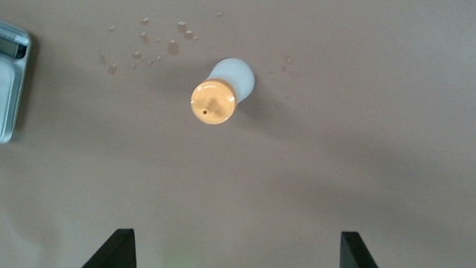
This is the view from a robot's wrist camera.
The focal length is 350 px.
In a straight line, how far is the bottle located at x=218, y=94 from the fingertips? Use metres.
0.260
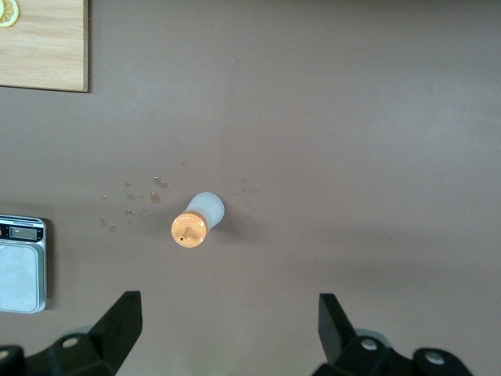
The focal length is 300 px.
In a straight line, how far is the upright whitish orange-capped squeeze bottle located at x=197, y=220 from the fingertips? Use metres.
0.294
